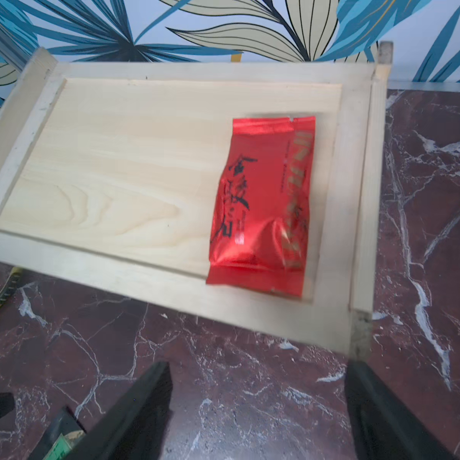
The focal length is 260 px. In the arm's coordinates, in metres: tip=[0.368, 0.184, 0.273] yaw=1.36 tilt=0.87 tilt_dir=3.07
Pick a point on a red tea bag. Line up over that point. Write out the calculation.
Red tea bag: at (258, 251)
Where the gripper would land: (290, 352)
Error right in the image ≈ -0.004 m
Error up in the image ≈ 0.052 m
Image right, in the arm's axes = (cos(yaw), sin(yaw)) = (cos(1.36), sin(1.36)) = (0.209, 0.978)
Image up, in the arm's axes = (-sin(yaw), cos(yaw)) = (-0.978, 0.209)
Move = error right × image right + error up × image up = -0.004 × (0.209, 0.978) + 0.052 × (-0.978, 0.209) = (-0.052, 0.007) m
New position = tip + move = (0.368, 0.184) + (-0.052, 0.007) = (0.316, 0.191) m
Distance to move = √((-0.052)² + 0.007²) = 0.052 m
Lined up before the move (within 0.02 m)? 0.052 ≥ 0.02, so no
